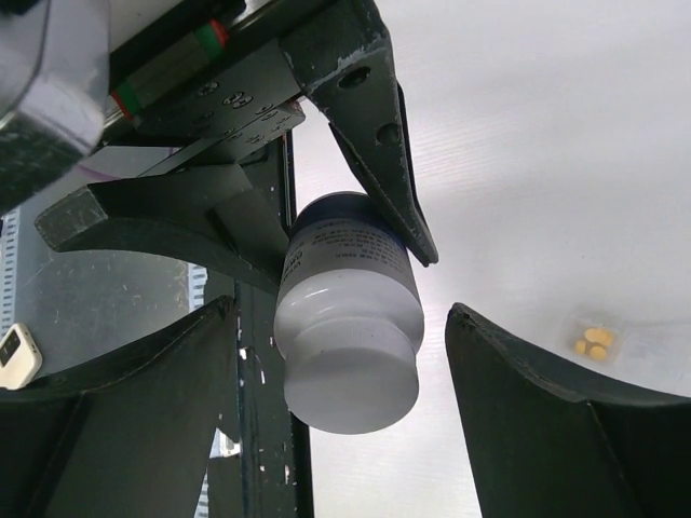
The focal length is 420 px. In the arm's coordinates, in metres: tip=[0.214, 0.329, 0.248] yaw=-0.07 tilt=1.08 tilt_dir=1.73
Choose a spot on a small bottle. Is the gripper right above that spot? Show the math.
Small bottle: pixel (349, 326)
Spot straight below the gripper: (339, 309)
Error right in the image ≈ 0.015 m
Error up in the image ≈ -0.006 m
Image right, in the arm's axes = (cos(yaw), sin(yaw)) = (cos(-0.07), sin(-0.07)) = (0.998, -0.070)
Image up, in the arm's axes = (-sin(yaw), cos(yaw)) = (0.070, 0.998)
Move = error right × image right + error up × image up = 0.015 × (0.998, -0.070) + (-0.006) × (0.070, 0.998) = (0.015, -0.007) m
Goal = tip + move = (0.214, 0.329) + (0.015, -0.007) = (0.229, 0.322) m
Length of the move = √(0.015² + (-0.007)²) = 0.017 m
Lined up (within 0.02 m)? 0.017 < 0.02, so yes
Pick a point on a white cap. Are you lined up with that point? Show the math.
White cap: pixel (351, 371)
Spot straight below the gripper: (339, 309)
Error right in the image ≈ 0.016 m
Error up in the image ≈ -0.019 m
Image right, in the arm's axes = (cos(yaw), sin(yaw)) = (cos(-0.07), sin(-0.07)) = (0.998, -0.070)
Image up, in the arm's axes = (-sin(yaw), cos(yaw)) = (0.070, 0.998)
Move = error right × image right + error up × image up = 0.016 × (0.998, -0.070) + (-0.019) × (0.070, 0.998) = (0.015, -0.020) m
Goal = tip + move = (0.214, 0.329) + (0.015, -0.020) = (0.229, 0.309) m
Length of the move = √(0.015² + (-0.020)²) = 0.025 m
Lined up (within 0.02 m)? 0.025 ≥ 0.02, so no
